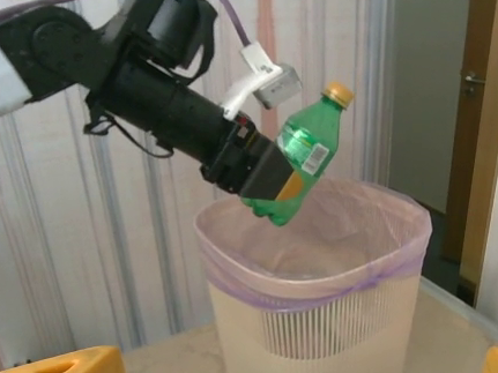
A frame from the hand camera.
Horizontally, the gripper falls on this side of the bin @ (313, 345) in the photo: left
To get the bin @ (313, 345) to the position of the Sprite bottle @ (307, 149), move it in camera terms 1 centimetre to the left, 20 centimetres up and 4 centimetres back.
